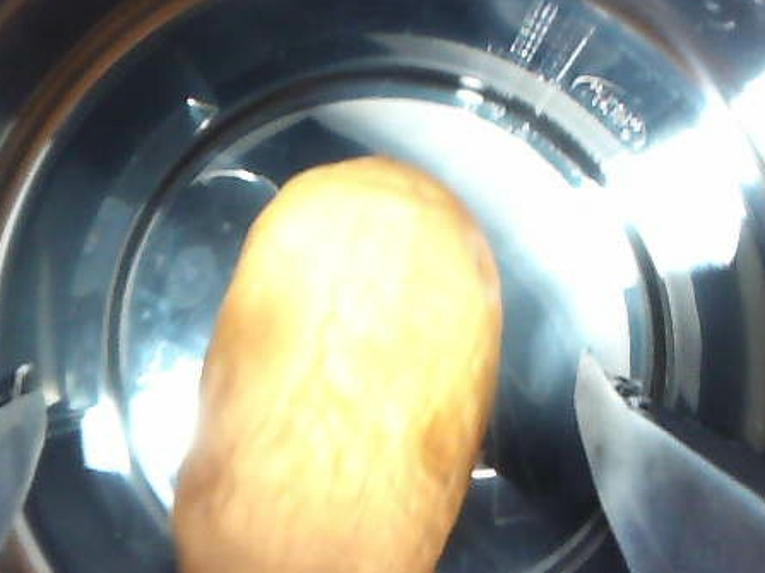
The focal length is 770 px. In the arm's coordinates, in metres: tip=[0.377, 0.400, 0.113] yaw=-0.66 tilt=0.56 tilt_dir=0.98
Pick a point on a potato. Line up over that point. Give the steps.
Potato: pixel (349, 378)
Going straight down, the gripper lands at: (316, 389)
Error right in the picture ≈ 0.006 m
Error up in the picture ≈ 0.002 m
Picture right, in the arm's axes = (cos(yaw), sin(yaw)) = (cos(-0.66), sin(-0.66)) = (0.790, -0.613)
Picture up, in the arm's axes = (-sin(yaw), cos(yaw)) = (0.613, 0.790)
Move = error right × picture right + error up × picture up = 0.006 × (0.790, -0.613) + 0.002 × (0.613, 0.790) = (0.006, -0.002) m
Goal = tip + move = (0.377, 0.400) + (0.006, -0.002) = (0.383, 0.398) m
Distance to move = √(0.006² + (-0.002)²) = 0.006 m
Already lined up (within 0.02 m)? 0.006 < 0.02, so yes
